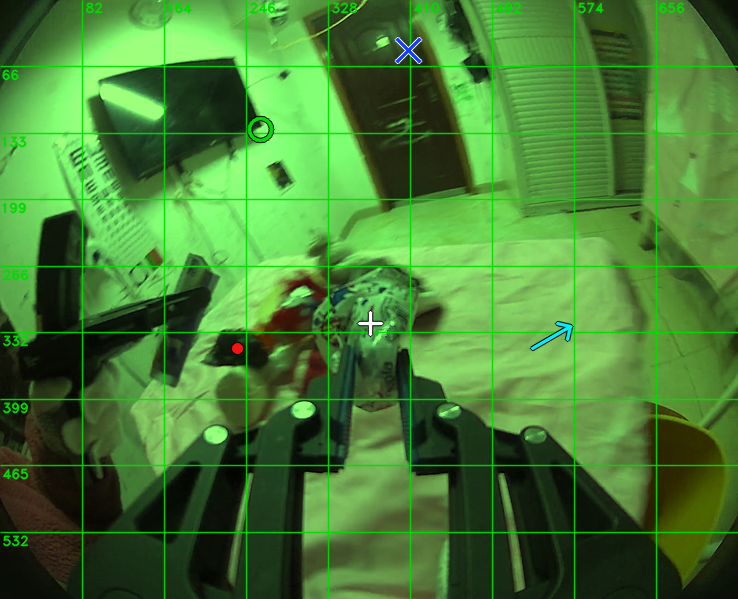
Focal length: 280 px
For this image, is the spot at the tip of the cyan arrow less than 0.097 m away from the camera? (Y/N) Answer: N.
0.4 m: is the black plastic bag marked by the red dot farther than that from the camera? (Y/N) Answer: N.
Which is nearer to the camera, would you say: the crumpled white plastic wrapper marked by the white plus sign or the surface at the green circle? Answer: The crumpled white plastic wrapper marked by the white plus sign.
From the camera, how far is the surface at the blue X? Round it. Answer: 1.7 m.
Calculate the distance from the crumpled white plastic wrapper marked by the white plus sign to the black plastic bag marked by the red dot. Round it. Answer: 0.2 m.
